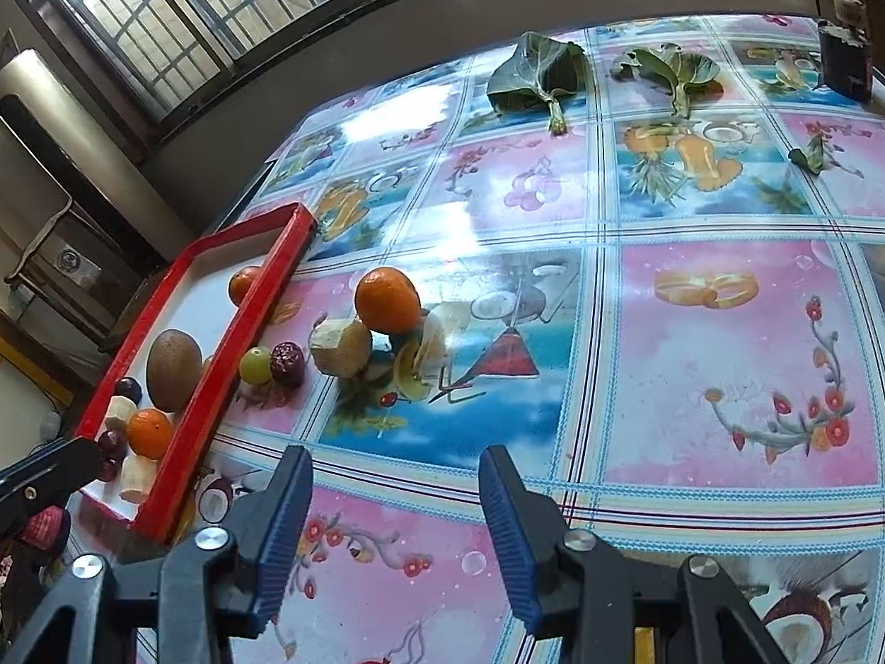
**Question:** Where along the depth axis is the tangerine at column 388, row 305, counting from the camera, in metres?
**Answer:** 0.217 metres

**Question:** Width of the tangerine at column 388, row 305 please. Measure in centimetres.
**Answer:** 3.3 centimetres

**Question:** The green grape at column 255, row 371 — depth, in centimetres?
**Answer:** 26.2 centimetres

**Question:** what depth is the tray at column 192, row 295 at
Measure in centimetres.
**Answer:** 42.2 centimetres

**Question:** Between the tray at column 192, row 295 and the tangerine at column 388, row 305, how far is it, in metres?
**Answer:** 0.296 metres

